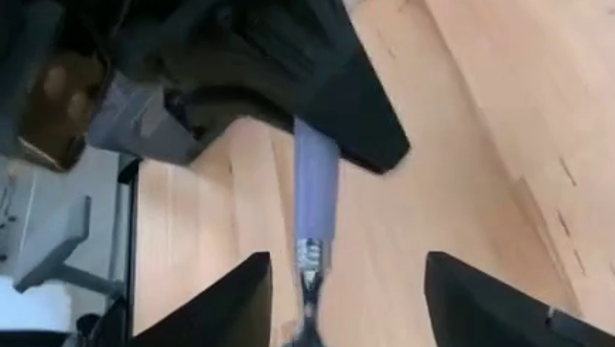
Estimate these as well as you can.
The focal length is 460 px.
Pixel (563,203) lies at roughly 18.4 centimeters from the camera.
Going straight from pixel (563,203) to pixel (284,136) covers 19.2 centimeters.
From the lens, pixel (204,74) is about 14.1 centimeters away.
Of pixel (311,159) and pixel (535,108), the more remote from the camera is pixel (535,108).
The actual distance between pixel (204,74) and pixel (311,159) is close to 4.2 centimeters.
The nearer to the camera, of pixel (144,343) and pixel (284,136), is pixel (144,343).
Looking through the camera, pixel (95,305) is about 45.5 centimeters away.
